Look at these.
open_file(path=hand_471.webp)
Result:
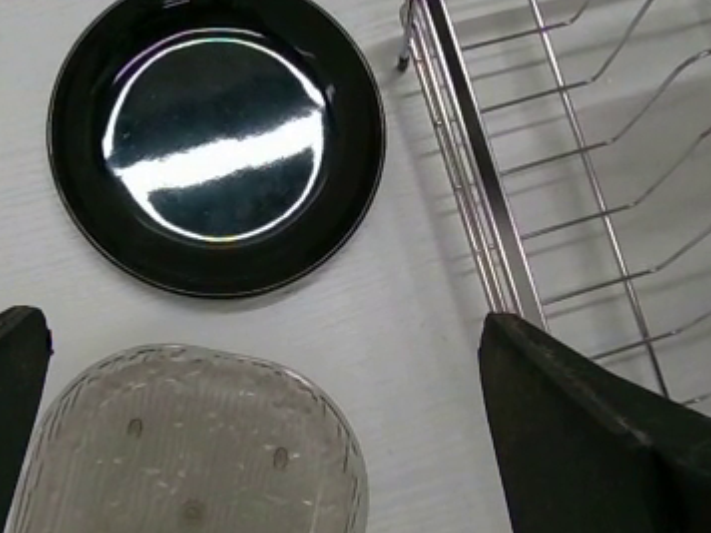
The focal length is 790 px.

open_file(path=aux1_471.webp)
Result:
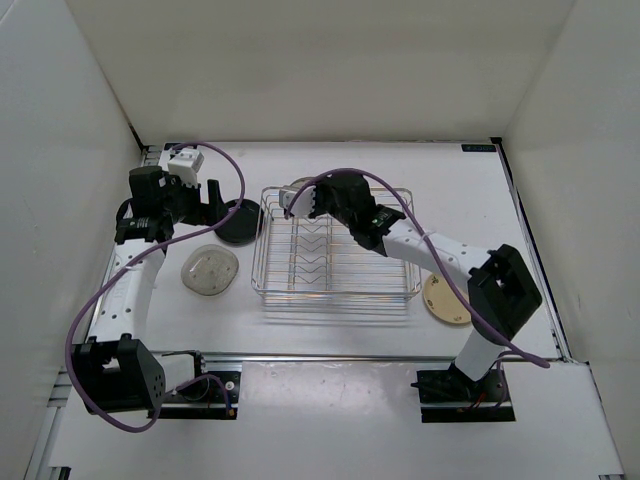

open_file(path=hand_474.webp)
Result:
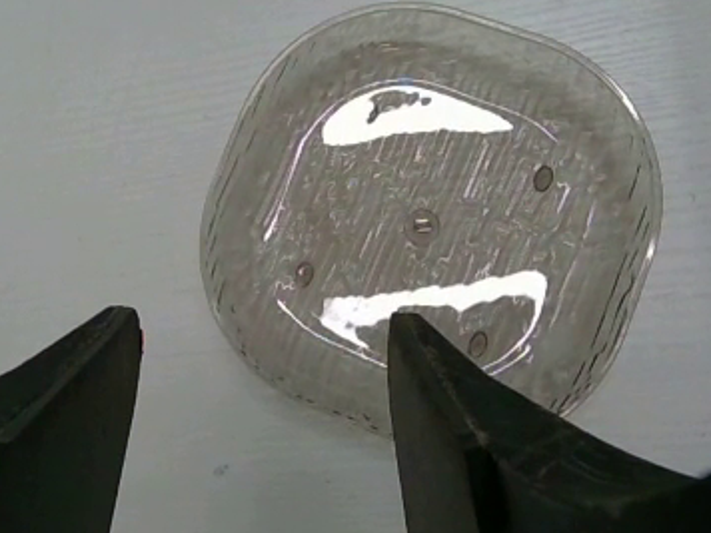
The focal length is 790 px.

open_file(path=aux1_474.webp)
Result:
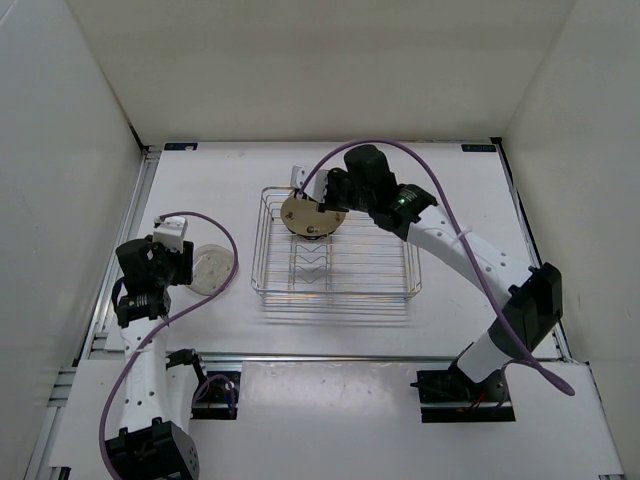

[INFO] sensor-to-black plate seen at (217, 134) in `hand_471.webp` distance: 0.354 m
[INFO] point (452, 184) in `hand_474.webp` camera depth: 0.282 m
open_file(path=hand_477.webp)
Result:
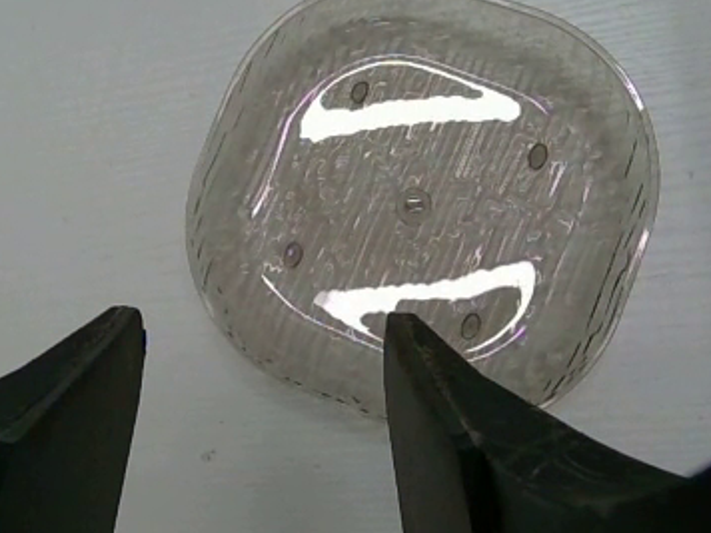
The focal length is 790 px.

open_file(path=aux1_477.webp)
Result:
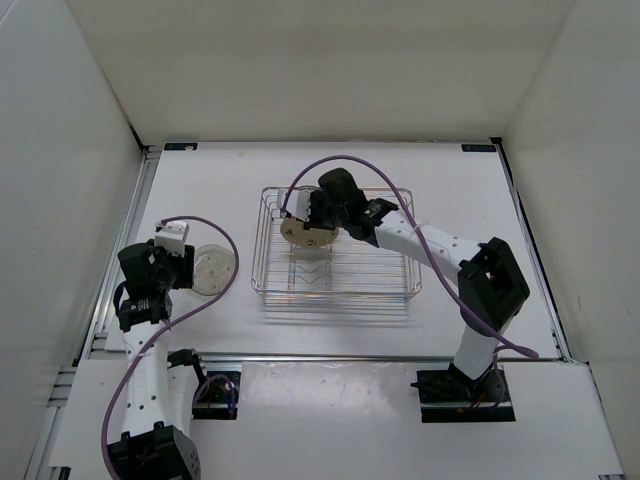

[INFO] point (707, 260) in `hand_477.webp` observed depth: 0.268 m
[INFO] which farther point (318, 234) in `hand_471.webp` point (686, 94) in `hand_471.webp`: point (686, 94) in `hand_471.webp`
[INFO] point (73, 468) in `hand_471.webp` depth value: 0.330 m
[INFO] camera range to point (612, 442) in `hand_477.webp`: 0.265 m
